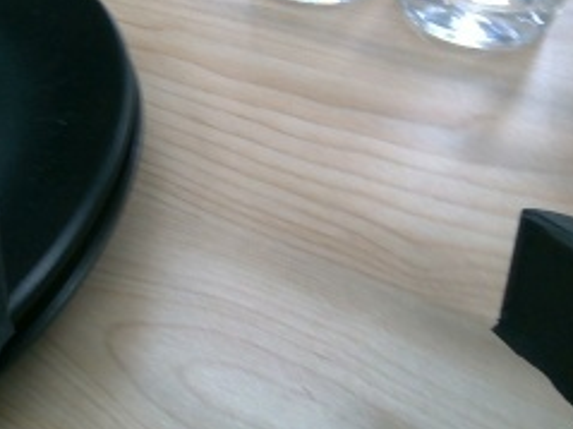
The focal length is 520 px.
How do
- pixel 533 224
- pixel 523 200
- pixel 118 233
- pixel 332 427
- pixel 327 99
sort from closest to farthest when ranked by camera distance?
pixel 533 224
pixel 332 427
pixel 118 233
pixel 523 200
pixel 327 99

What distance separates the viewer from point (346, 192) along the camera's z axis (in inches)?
6.67

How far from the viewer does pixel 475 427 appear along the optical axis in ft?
0.422

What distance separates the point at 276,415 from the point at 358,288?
0.042 m

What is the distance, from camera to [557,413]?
13.3cm

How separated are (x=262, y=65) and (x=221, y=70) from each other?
1.7cm

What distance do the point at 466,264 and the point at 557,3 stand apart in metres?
0.125

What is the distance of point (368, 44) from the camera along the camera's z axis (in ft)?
0.726

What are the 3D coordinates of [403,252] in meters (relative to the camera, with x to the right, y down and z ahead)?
(0.033, 0.011, 0.157)

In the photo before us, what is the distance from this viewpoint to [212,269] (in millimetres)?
147

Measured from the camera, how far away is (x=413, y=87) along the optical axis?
0.205 meters

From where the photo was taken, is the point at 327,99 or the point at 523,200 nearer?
the point at 523,200

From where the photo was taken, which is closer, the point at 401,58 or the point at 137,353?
the point at 137,353

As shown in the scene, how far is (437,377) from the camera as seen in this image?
13.5cm

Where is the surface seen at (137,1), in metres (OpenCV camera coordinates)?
(-0.069, -0.100, 0.232)

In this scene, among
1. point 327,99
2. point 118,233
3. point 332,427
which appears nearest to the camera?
point 332,427

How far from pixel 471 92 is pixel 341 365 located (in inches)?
4.86

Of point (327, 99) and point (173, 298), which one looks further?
point (327, 99)

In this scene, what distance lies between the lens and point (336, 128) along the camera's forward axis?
18.8 centimetres

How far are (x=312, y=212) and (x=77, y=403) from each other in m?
0.086

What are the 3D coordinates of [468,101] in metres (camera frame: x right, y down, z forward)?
(0.066, -0.042, 0.202)

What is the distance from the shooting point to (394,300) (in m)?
0.147

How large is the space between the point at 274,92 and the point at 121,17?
84 mm
